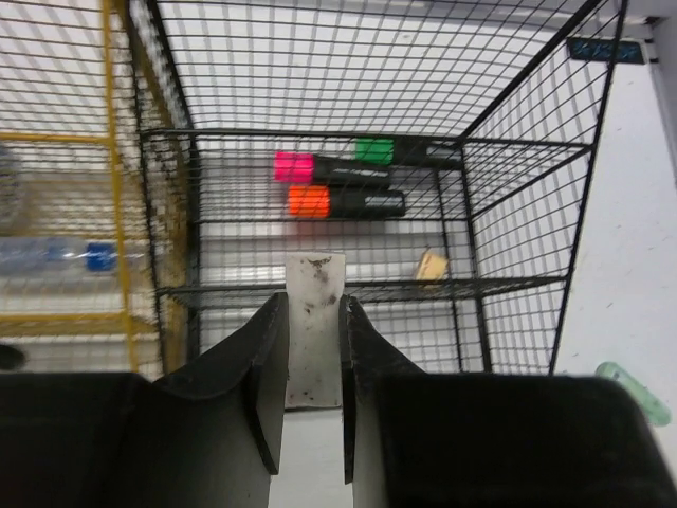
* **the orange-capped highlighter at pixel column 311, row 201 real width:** 2.5 centimeters
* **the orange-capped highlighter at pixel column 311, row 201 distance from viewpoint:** 35.2 centimeters
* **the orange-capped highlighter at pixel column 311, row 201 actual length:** 10.2 centimeters
